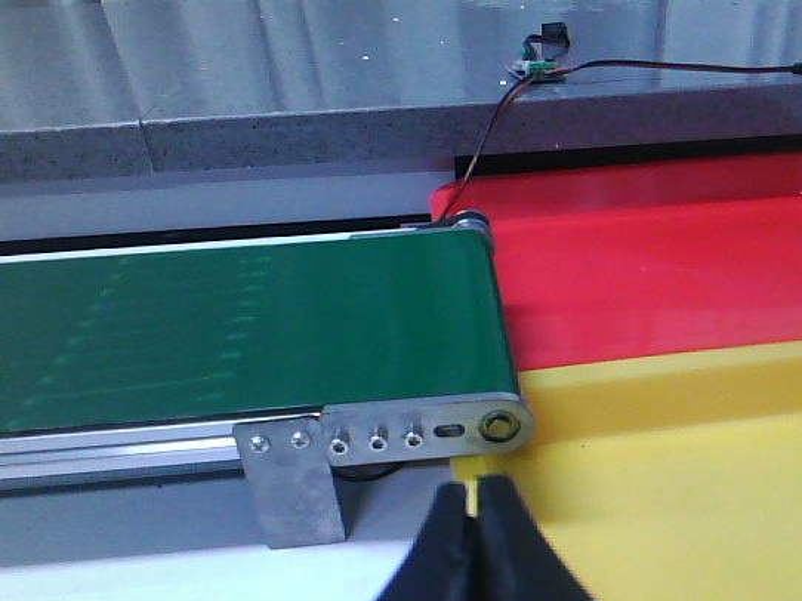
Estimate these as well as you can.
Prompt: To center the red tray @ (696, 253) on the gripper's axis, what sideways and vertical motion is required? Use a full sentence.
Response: It's 6.1 inches right and 2.1 inches down in the gripper's frame.

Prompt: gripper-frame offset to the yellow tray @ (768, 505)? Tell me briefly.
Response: Go 4.9 inches right, 4.2 inches down and 6.8 inches forward.

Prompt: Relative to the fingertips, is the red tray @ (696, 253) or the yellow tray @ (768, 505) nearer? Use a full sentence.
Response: Between the yellow tray @ (768, 505) and the red tray @ (696, 253), the end-of-arm tool is nearest to the yellow tray.

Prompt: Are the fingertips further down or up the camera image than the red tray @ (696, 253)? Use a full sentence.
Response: In the camera image, the fingertips appear further down.

